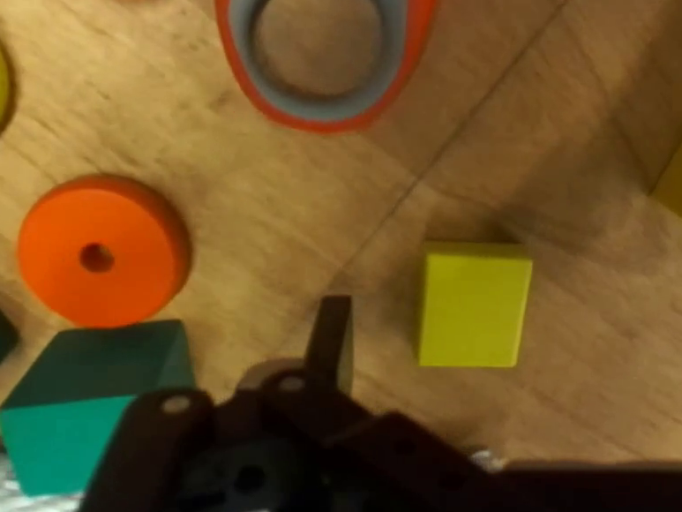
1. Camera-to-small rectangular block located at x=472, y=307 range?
Its depth is about 16.7 cm.
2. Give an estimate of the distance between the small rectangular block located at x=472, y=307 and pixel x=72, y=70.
I'd say 11.1 cm.
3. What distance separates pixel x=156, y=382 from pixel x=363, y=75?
Best guess: 8.6 cm.
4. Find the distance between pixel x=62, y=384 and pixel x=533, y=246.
About 12.1 cm, straight-line.
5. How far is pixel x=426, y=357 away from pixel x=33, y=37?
It's about 12.0 cm.
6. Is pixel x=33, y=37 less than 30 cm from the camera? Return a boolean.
true
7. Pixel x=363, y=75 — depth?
Maybe 15.5 cm.
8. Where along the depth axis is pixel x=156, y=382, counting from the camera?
The depth is 15.2 cm.
